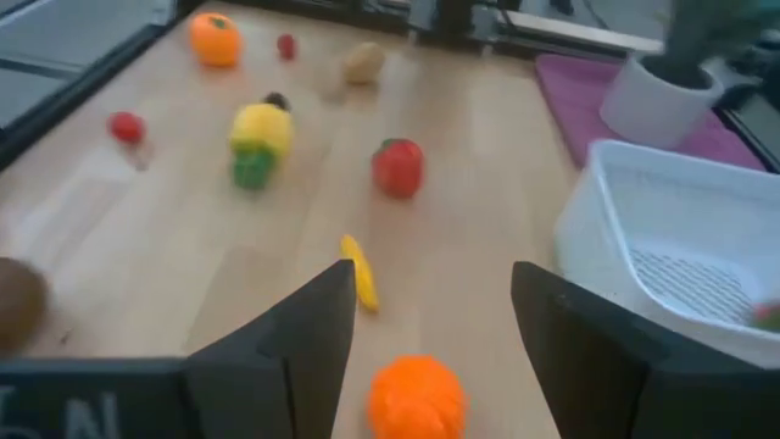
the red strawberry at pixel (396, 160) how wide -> Roughly 4.1 centimeters
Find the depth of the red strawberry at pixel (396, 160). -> Roughly 32.6 centimeters
